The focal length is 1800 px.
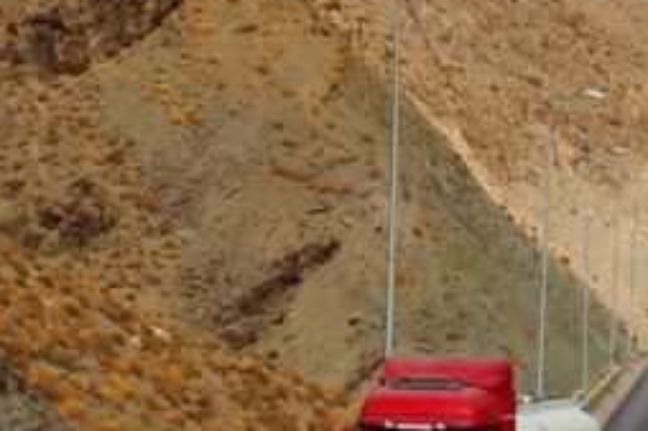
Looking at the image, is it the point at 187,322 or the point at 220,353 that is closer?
the point at 220,353

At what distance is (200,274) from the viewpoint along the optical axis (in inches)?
2437

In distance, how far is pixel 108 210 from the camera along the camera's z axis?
64776mm

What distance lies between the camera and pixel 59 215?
2552 inches

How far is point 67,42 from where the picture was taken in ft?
240

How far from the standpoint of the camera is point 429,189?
7263 cm

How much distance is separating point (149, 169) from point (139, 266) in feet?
17.6

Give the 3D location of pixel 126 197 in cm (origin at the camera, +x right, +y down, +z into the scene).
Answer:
(-719, -65, 6520)

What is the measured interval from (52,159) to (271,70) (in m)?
9.88

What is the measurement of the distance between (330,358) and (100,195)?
1303cm

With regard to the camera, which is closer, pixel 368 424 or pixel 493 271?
pixel 368 424

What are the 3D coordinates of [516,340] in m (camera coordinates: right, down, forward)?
(7.26, 4.72, 67.94)

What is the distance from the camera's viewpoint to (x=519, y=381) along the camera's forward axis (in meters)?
66.4

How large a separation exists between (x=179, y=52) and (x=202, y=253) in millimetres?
12405

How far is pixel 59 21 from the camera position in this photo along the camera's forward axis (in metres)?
73.5

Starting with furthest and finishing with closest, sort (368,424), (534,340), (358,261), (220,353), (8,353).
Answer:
(534,340), (358,261), (220,353), (8,353), (368,424)

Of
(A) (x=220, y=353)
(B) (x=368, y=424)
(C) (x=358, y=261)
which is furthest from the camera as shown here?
(C) (x=358, y=261)

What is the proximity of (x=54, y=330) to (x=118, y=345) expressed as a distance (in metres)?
2.27

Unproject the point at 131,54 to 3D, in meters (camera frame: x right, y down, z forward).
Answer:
(-7.75, -6.46, 72.43)

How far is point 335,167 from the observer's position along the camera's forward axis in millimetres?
65748

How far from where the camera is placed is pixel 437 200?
72617 millimetres

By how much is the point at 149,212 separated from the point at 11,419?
32230mm

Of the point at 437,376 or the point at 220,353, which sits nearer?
the point at 437,376
